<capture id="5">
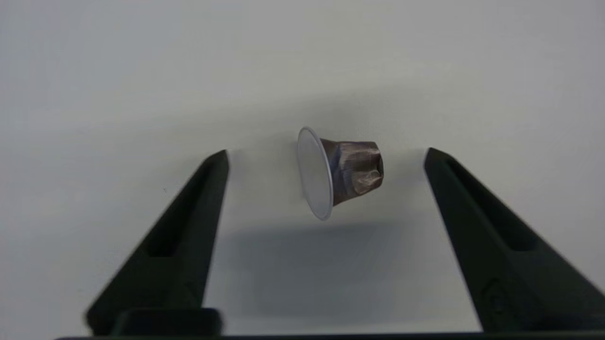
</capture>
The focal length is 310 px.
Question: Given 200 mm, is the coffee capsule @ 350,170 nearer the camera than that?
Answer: yes

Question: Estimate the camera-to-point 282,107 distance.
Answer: The depth is 141 mm.

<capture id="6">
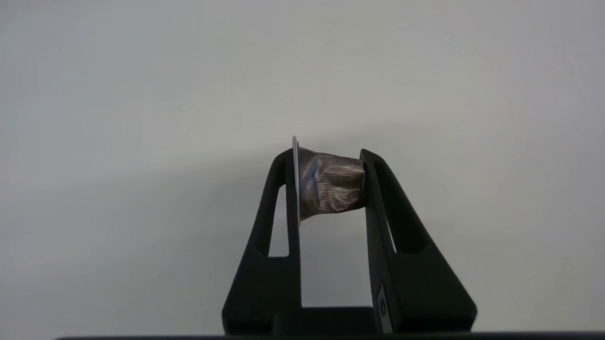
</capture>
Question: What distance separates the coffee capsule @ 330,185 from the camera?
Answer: I'd estimate 110 mm.

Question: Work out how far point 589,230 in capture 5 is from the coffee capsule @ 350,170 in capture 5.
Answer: Estimated: 124 mm.

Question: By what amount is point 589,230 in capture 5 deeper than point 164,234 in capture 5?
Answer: 62 mm farther.

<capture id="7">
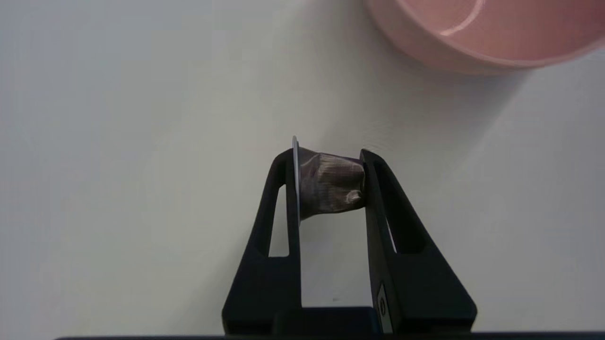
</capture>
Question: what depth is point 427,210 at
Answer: The depth is 207 mm.

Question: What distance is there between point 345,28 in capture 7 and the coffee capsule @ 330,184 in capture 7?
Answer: I'd say 144 mm.

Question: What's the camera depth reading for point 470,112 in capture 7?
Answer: Approximately 210 mm.

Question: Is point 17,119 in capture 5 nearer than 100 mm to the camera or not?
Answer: no

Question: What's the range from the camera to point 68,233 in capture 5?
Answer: Roughly 153 mm.

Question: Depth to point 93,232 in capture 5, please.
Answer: 152 mm.

